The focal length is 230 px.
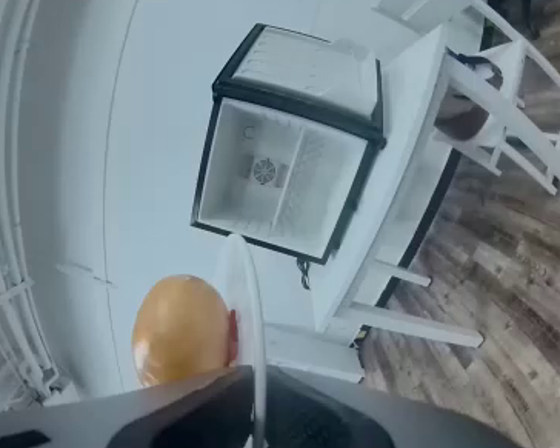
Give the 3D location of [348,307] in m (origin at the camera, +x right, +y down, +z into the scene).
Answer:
(0.215, 0.253, 0.681)

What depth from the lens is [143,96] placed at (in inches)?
46.32

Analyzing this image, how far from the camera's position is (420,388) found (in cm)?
91.0

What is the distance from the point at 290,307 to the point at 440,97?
142.2 centimetres

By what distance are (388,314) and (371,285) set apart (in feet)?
2.693

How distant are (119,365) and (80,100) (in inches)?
97.84

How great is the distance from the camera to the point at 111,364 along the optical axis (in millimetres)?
1876

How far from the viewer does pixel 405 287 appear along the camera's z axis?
1.369m

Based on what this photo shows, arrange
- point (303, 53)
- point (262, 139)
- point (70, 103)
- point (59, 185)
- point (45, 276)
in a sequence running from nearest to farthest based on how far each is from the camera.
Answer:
point (303, 53) → point (262, 139) → point (70, 103) → point (59, 185) → point (45, 276)

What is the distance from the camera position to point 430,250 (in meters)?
1.267

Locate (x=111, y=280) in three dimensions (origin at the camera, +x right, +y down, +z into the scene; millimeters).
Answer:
(-1344, 428, 1554)

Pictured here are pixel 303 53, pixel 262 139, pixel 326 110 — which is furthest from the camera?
pixel 262 139

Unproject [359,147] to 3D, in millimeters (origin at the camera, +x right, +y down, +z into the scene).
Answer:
(221, -217, 635)

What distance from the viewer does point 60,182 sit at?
132.1 cm

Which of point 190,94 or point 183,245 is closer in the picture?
point 190,94

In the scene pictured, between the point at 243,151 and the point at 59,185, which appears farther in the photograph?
the point at 59,185

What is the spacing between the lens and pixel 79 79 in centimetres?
111.2

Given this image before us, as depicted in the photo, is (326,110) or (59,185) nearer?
(326,110)

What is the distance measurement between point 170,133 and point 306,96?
0.997m

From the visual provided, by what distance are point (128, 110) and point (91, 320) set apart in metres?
1.906

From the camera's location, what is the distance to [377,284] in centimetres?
147.6

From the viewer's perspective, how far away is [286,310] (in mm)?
1556

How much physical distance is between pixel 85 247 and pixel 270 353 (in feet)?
5.309
